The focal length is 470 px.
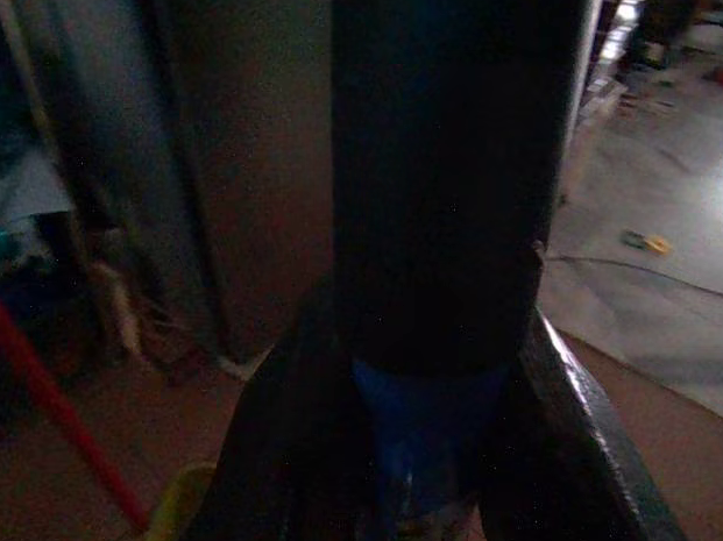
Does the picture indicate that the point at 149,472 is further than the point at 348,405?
Yes

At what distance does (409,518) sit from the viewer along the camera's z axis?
6.9 centimetres

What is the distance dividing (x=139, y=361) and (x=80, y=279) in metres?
0.238

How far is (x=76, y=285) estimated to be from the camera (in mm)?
848

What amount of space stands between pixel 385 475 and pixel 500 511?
0.017m

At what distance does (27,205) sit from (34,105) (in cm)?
14.5

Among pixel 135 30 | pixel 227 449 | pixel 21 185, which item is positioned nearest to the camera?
pixel 227 449

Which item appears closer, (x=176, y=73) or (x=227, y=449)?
(x=227, y=449)

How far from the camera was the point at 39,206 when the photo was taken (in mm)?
672

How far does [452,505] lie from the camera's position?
0.070 m

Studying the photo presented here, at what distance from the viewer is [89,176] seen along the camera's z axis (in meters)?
0.878

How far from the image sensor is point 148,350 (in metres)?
0.976

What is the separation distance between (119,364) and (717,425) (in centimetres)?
126.7

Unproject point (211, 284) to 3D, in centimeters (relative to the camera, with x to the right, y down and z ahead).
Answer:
(-25.1, 2.3, 79.2)

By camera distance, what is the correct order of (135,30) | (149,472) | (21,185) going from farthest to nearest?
1. (149,472)
2. (21,185)
3. (135,30)

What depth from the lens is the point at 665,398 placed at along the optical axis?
103.2 centimetres

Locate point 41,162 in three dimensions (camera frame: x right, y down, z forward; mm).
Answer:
(-501, -170, 739)

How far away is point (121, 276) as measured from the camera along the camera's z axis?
88.0 centimetres

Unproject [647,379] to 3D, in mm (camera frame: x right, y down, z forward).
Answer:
(652, 249, 1068)

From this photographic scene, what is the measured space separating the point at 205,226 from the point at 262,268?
16.5cm

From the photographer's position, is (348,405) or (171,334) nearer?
(348,405)

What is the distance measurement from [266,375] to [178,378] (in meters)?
1.004

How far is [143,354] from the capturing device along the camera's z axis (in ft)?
3.215
